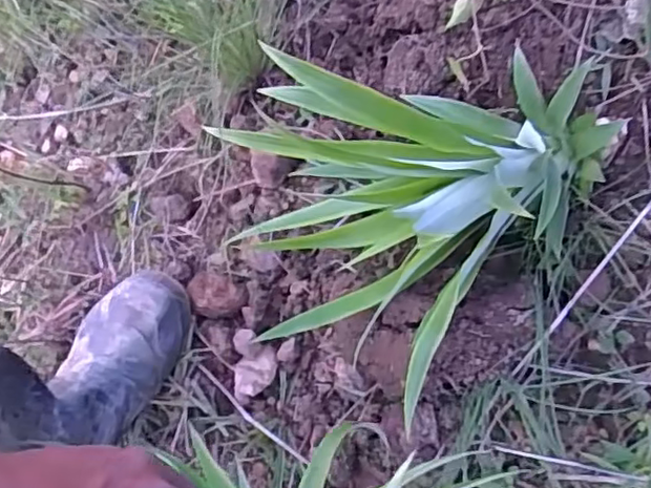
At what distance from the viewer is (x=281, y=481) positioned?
67.7cm

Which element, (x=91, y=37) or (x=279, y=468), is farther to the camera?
(x=91, y=37)

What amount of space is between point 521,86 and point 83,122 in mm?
575

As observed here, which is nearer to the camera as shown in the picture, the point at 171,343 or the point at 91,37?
the point at 171,343

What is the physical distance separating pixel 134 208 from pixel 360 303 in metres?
0.354

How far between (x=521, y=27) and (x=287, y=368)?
1.370 feet

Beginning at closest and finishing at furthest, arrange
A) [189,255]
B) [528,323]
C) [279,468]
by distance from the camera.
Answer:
[528,323] < [279,468] < [189,255]

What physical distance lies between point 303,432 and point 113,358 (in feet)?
0.686

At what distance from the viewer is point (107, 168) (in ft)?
2.768

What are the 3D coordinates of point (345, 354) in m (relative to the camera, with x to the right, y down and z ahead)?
(0.020, 0.105, 0.635)

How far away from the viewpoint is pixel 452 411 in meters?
0.589

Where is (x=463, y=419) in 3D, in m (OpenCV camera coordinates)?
(0.121, 0.154, 0.582)

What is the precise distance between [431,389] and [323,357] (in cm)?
14.3

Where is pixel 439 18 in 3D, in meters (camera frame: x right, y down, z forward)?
(0.115, -0.227, 0.669)

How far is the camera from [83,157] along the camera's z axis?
0.869 meters

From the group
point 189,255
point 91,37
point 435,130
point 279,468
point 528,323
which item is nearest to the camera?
point 435,130

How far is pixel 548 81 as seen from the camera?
665 millimetres

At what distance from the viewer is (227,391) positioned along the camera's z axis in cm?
70.2

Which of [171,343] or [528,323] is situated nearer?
[528,323]

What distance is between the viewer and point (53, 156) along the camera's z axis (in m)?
0.882

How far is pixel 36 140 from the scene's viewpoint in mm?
901

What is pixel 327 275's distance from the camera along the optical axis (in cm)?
71.0

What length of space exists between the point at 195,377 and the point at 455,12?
46.0 centimetres
